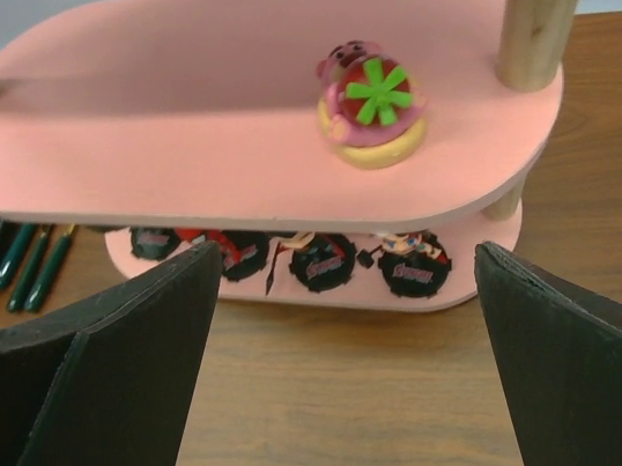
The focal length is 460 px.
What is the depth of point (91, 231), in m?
0.486
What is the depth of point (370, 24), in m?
0.275
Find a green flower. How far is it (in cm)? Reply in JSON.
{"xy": [379, 95], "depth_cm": 18.5}
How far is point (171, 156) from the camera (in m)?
0.256
